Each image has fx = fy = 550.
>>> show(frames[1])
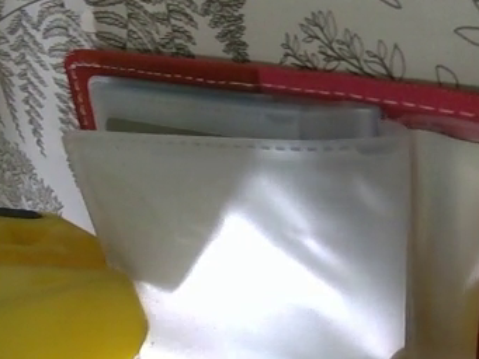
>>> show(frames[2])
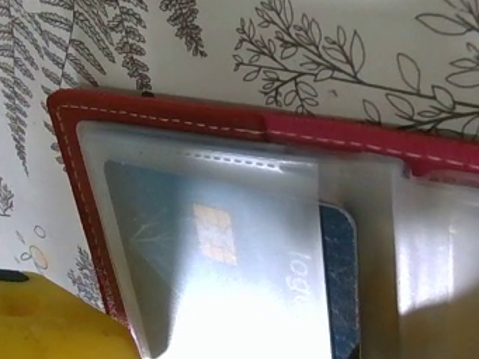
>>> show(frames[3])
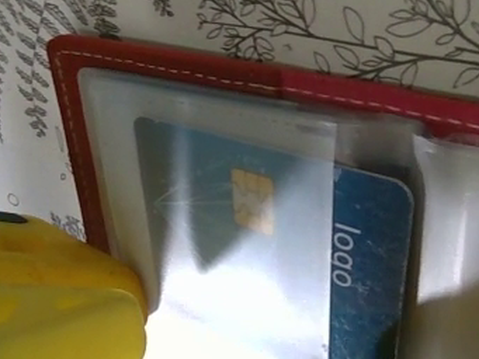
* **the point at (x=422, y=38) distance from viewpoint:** 2.9in
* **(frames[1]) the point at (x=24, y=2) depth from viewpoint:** 5.8in
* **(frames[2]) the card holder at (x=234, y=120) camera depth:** 3.6in
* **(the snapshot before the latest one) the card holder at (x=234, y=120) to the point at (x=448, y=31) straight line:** 1.5in
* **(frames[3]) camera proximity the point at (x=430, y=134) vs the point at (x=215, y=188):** the point at (x=430, y=134)
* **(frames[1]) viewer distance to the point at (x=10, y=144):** 7.6in
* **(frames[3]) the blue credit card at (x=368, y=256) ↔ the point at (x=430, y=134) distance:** 0.9in
